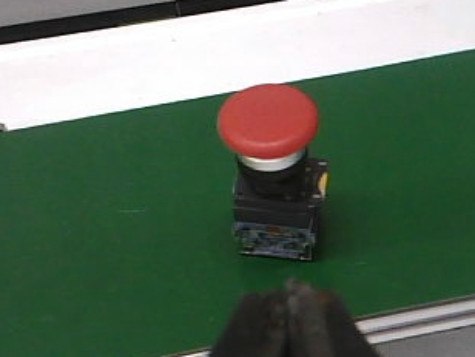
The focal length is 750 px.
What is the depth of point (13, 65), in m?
0.540
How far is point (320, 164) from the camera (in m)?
0.316
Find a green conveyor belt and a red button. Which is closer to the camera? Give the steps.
Green conveyor belt: at (8, 260), depth ~ 34.3 cm
Red button: at (269, 121), depth ~ 27.6 cm
Depths: 27.6 < 34.3
Answer: red button
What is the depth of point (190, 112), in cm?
39.9
